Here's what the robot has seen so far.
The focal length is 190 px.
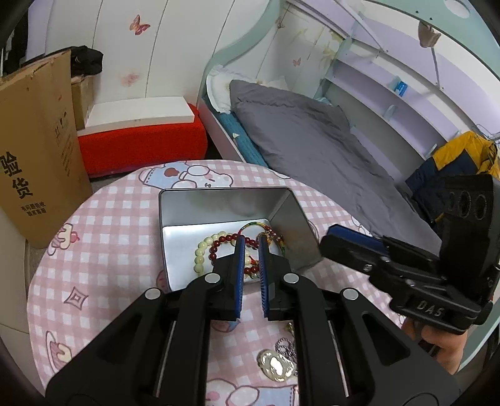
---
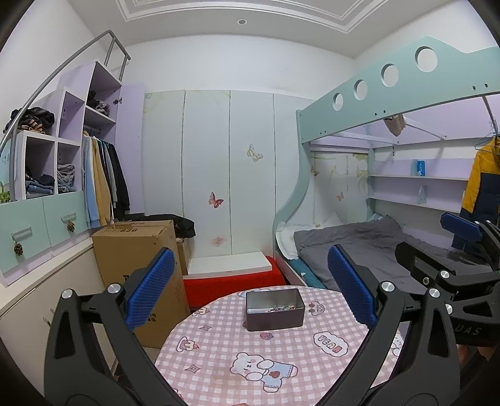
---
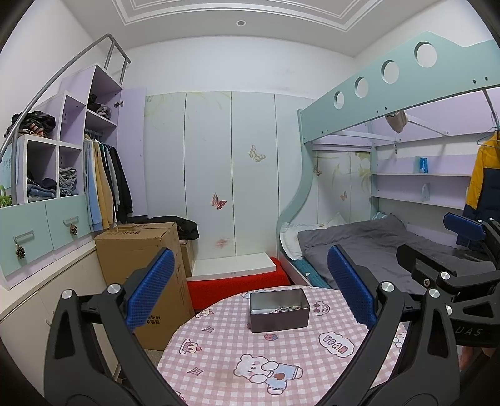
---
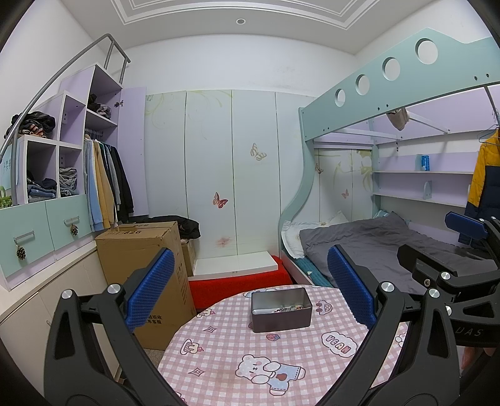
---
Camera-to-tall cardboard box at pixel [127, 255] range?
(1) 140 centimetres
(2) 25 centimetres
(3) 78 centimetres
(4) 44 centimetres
3
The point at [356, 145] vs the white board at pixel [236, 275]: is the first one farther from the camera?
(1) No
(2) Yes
2
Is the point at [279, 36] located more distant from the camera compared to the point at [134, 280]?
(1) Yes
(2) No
1
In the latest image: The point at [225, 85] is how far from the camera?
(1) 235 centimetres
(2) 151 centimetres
2
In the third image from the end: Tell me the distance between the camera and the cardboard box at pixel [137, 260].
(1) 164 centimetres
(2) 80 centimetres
2
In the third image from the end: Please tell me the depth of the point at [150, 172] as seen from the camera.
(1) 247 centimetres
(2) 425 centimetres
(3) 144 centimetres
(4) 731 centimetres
3
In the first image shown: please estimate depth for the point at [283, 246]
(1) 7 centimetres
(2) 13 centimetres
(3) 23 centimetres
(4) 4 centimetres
3
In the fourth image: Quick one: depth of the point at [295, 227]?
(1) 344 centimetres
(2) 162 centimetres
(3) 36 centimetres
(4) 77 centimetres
2
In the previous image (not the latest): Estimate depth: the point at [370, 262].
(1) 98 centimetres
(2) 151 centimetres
1
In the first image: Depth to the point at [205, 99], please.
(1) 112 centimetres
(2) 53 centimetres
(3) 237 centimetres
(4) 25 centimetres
1
